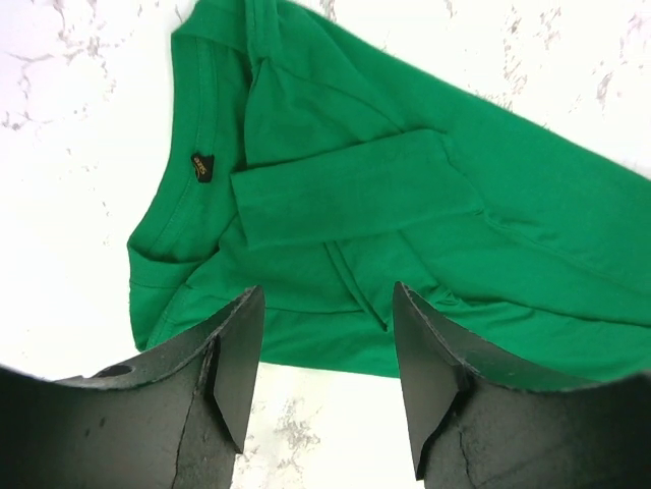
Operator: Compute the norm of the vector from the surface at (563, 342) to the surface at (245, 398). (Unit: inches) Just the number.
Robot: 14.6
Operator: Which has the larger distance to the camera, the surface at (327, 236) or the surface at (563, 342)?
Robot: surface at (563, 342)
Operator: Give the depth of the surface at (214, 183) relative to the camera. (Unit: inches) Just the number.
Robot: 10.3
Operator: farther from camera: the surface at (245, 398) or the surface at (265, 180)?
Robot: surface at (265, 180)
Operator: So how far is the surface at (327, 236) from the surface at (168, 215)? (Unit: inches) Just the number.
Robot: 4.2
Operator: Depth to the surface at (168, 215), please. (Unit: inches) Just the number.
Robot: 10.1
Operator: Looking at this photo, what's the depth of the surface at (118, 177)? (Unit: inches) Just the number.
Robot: 9.6
